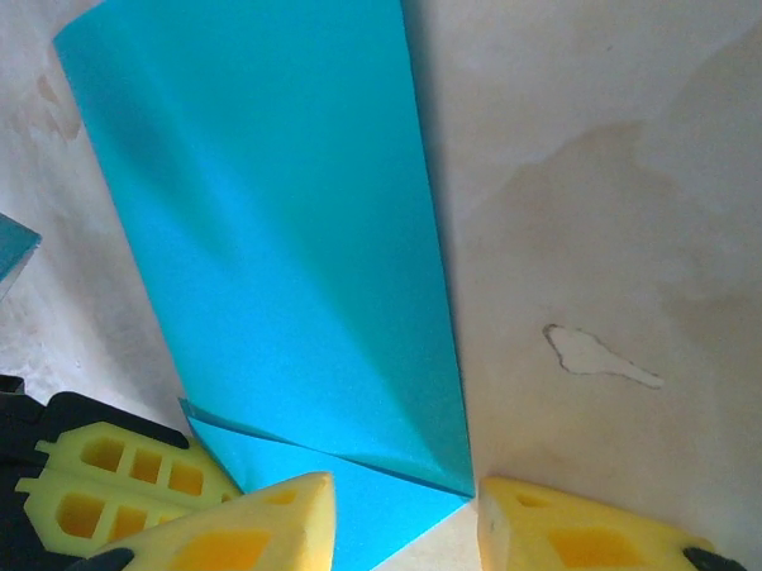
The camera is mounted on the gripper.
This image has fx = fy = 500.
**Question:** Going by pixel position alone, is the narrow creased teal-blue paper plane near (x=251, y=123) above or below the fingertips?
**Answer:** Above

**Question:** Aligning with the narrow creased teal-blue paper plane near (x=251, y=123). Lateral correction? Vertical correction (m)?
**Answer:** Left 0.031 m and up 0.063 m

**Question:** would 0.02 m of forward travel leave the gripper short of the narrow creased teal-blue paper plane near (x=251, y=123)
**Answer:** Yes

